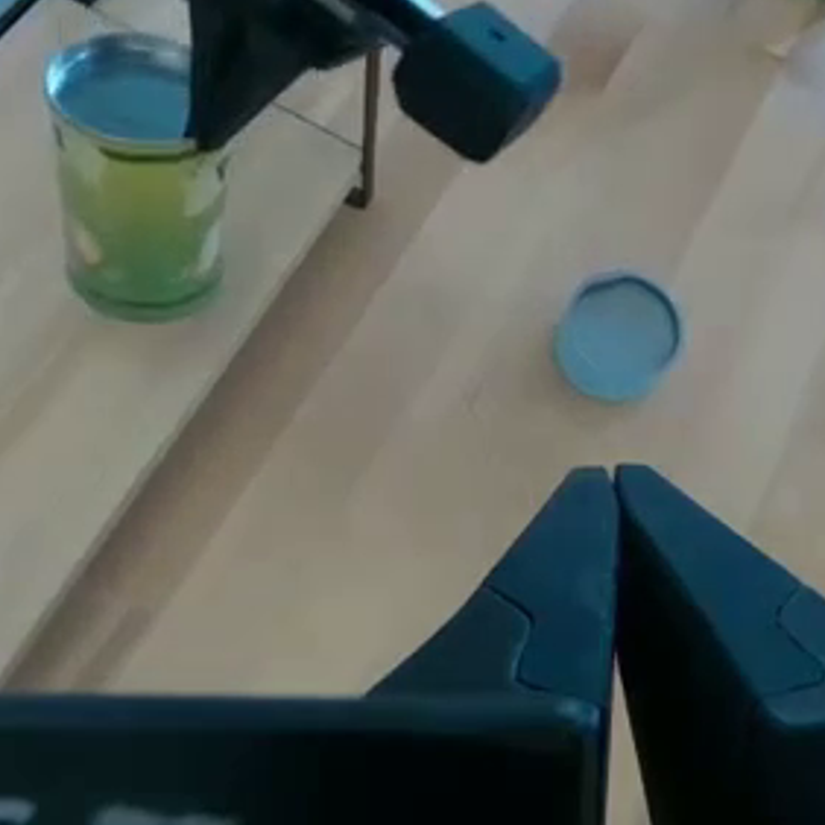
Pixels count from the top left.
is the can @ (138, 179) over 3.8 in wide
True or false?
False
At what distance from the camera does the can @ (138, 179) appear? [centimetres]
Roughly 36.6 cm from the viewpoint.
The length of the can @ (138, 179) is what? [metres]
It measures roughly 0.129 m.
